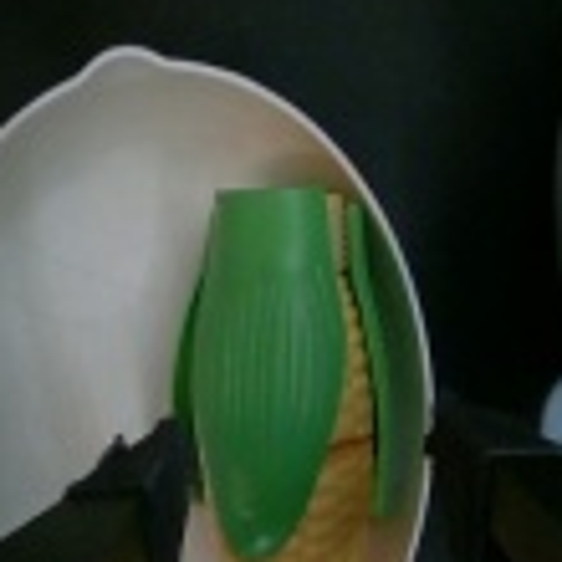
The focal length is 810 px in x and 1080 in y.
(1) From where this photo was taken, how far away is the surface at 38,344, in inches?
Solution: 8
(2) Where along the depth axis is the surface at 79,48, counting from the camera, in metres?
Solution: 0.20
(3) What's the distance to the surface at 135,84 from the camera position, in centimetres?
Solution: 18
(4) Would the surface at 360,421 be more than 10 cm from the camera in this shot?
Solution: yes
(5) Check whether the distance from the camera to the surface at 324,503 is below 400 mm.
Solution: yes
